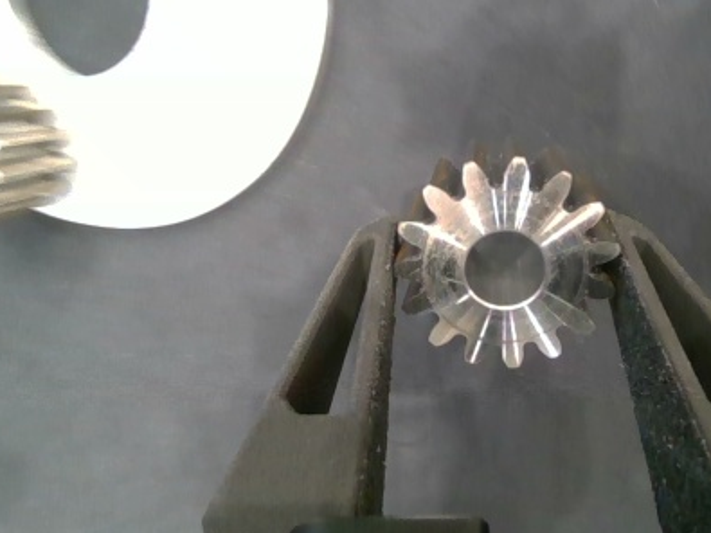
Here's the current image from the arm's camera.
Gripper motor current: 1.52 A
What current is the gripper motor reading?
The gripper motor current reads 1.52 A.

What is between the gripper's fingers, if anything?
a metal gear

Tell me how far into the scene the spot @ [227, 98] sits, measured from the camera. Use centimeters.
The spot @ [227, 98] sits about 17.2 cm away.

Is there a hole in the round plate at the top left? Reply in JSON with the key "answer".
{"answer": "yes"}

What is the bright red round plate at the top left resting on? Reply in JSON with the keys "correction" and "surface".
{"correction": "The round plate is white, not red", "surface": "a dark grey surface"}

